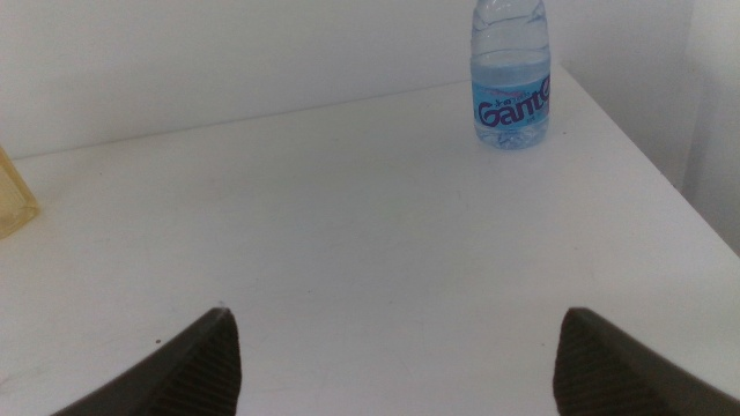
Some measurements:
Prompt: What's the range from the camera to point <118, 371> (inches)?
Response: 12.8in

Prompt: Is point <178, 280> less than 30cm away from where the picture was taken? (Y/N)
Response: N

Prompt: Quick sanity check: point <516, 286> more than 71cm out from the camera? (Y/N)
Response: N

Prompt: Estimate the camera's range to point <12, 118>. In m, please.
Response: 0.639m

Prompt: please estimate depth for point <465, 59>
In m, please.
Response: 0.605m

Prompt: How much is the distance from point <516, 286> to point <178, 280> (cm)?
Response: 24.2cm

